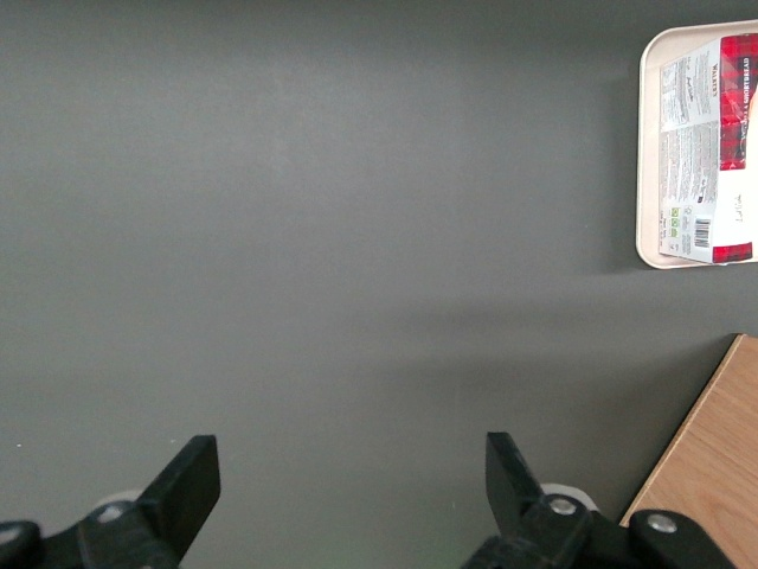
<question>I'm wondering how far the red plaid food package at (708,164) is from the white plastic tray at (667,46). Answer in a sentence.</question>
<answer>My estimate is 15.4 cm.</answer>
